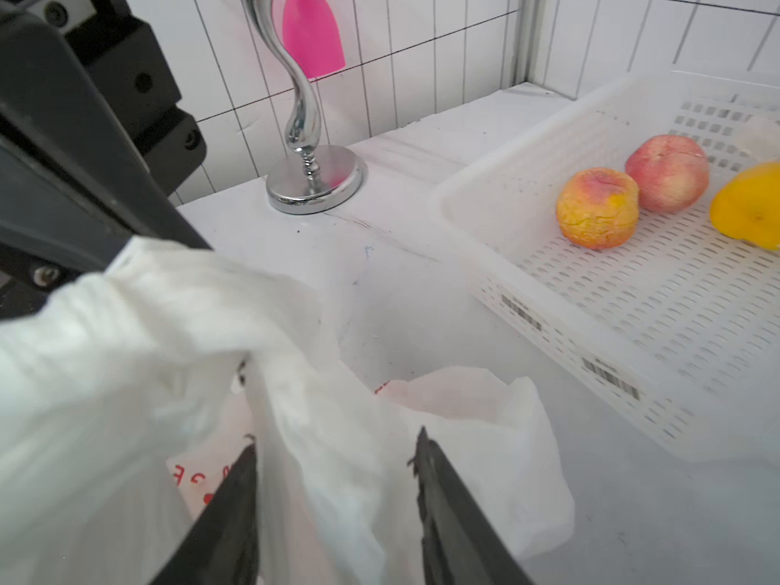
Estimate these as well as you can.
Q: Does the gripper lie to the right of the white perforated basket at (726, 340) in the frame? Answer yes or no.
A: no
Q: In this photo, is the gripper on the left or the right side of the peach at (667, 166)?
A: left
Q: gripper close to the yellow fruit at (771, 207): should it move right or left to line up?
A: right
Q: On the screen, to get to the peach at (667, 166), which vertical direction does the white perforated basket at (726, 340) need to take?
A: up
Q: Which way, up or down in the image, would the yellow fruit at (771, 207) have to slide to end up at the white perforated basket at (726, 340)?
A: down
